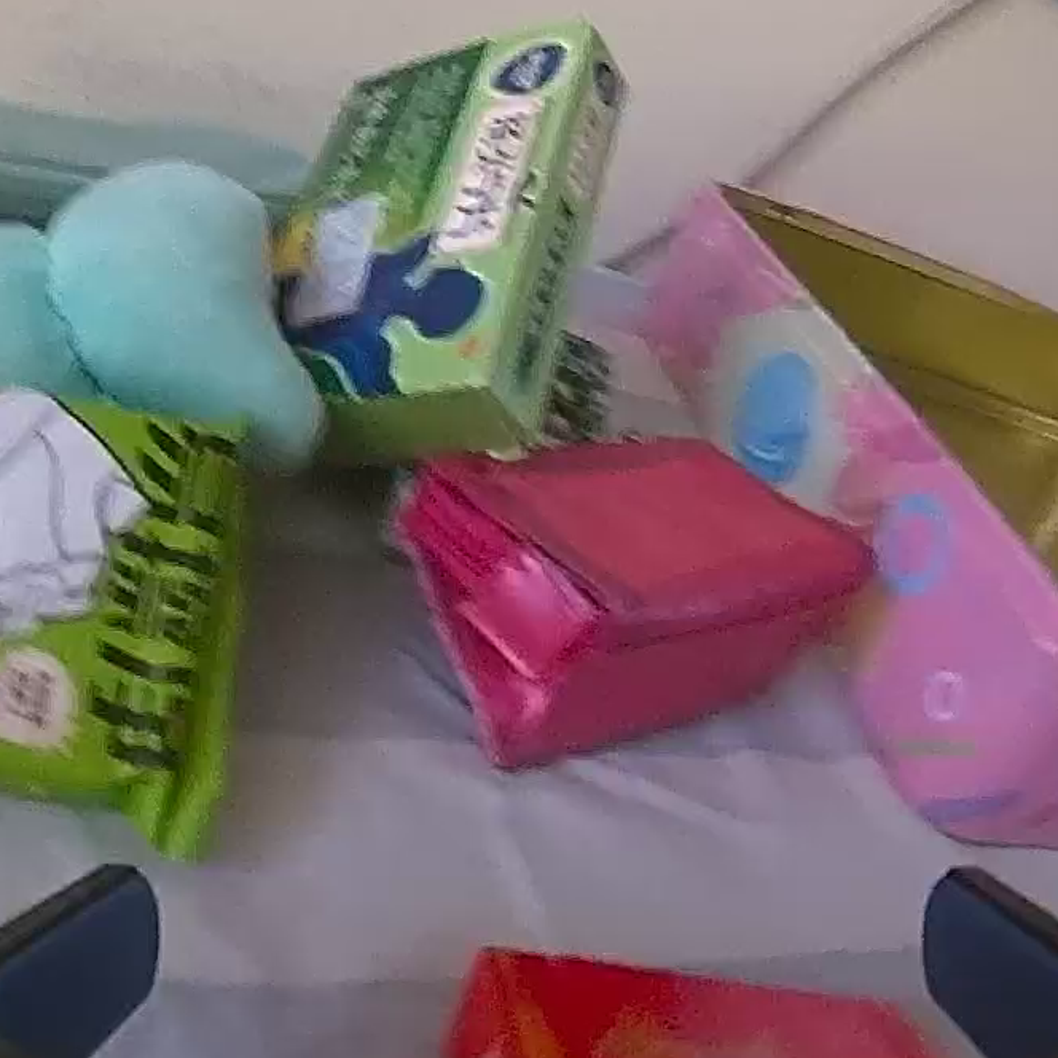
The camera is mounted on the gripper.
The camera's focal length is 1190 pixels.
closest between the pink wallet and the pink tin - the pink wallet
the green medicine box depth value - 28 centimeters
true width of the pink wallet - 7 centimeters
